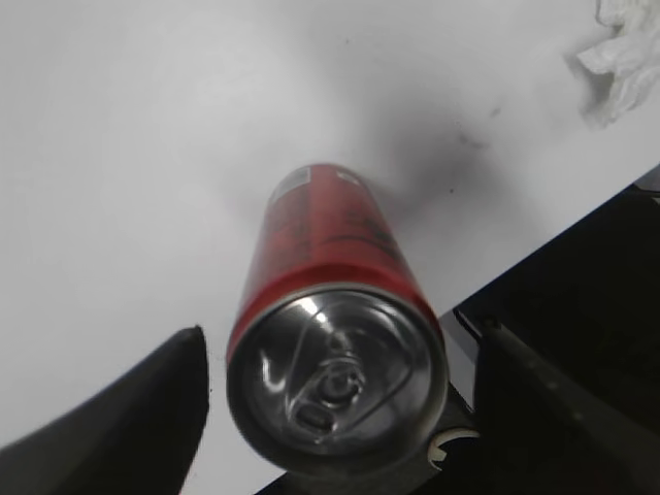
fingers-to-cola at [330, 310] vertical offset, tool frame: 1.4 cm up
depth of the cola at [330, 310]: 11.8 cm
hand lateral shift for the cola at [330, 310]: 0.3 cm to the left
